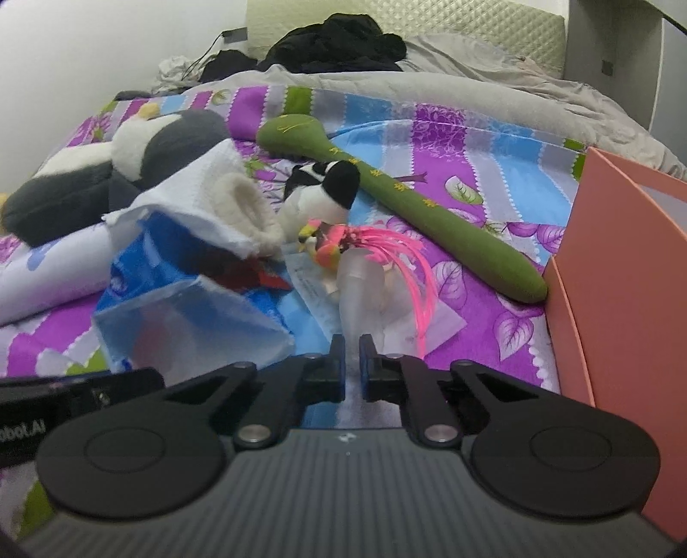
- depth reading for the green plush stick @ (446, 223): 25 cm
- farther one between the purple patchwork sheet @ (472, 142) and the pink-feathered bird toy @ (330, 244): The purple patchwork sheet
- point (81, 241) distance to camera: 20 cm
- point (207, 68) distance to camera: 135 cm
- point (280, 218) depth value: 24 cm
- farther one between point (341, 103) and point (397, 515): Point (341, 103)
